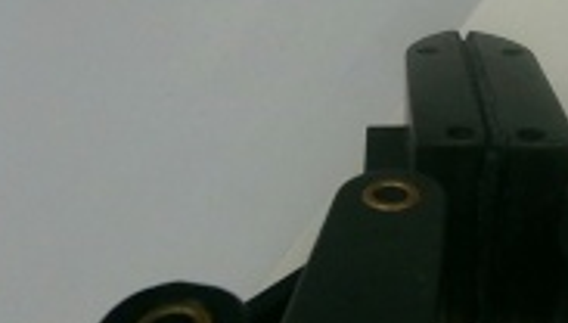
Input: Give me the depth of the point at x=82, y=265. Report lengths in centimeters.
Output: It's about 16.4 cm away.
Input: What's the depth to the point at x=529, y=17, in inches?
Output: The depth is 4.9 in.
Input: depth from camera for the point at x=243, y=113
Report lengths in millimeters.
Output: Around 166 mm.
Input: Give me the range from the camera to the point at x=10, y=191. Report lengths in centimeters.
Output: Roughly 18.0 cm.
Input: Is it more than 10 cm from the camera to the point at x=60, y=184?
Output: Yes.
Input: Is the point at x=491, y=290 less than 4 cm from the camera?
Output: No.
